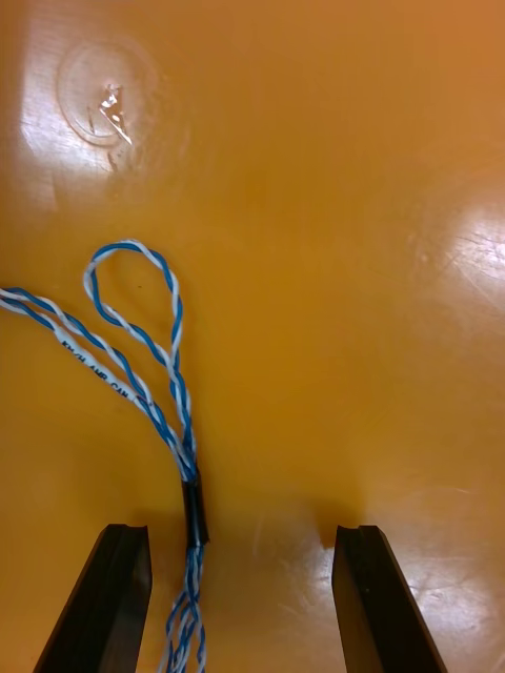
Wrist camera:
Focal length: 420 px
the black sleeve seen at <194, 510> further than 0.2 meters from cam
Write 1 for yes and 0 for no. 0
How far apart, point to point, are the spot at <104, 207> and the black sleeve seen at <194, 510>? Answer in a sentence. The spot at <104, 207> and the black sleeve seen at <194, 510> sit about 0.075 meters from each other.
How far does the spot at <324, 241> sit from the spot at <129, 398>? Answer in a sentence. Taking depth into account, the spot at <129, 398> and the spot at <324, 241> are 0.058 meters apart.
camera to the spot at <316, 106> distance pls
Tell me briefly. The depth at the spot at <316, 106> is 0.084 meters.
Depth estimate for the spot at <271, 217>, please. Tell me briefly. The depth at the spot at <271, 217> is 0.090 meters.
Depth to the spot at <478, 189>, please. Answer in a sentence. From where the picture was taken, the spot at <478, 189> is about 0.087 meters away.
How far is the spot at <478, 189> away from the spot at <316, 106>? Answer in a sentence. Going straight from the spot at <478, 189> to the spot at <316, 106> covers 0.038 meters.
